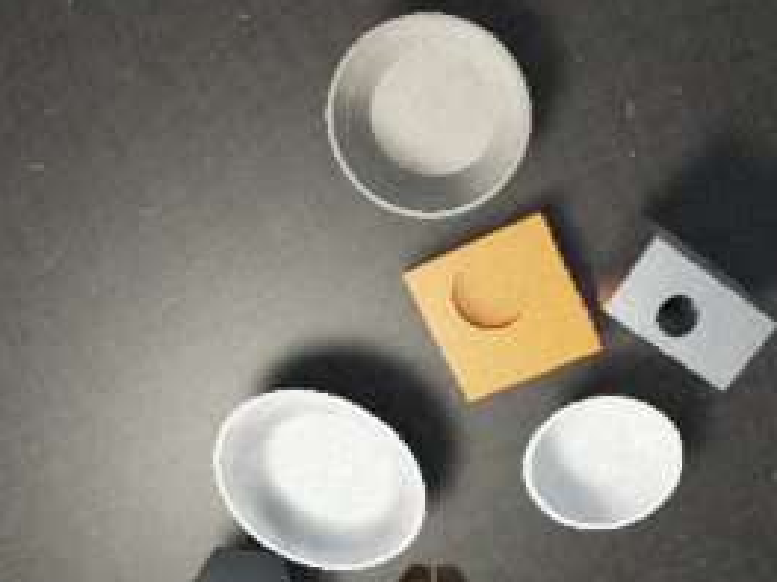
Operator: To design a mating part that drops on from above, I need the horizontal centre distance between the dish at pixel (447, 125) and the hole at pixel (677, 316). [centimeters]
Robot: 13.2 centimeters
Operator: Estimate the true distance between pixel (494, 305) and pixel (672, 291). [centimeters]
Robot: 9.2 centimeters
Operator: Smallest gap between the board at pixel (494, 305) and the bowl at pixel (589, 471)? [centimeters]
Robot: 2.0 centimeters
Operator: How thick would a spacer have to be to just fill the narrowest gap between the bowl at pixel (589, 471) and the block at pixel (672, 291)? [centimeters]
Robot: 3.3 centimeters
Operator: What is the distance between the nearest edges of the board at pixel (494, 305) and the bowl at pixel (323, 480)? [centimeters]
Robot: 3.9 centimeters
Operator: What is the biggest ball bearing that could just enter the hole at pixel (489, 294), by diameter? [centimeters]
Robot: 3.6 centimeters
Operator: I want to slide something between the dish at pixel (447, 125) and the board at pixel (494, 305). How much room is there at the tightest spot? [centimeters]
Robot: 2.0 centimeters
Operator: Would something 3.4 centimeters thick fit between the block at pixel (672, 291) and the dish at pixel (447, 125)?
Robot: yes
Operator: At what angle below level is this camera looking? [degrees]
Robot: 68 deg
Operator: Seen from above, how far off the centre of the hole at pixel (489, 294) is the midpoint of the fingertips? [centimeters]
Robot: 0.2 centimeters
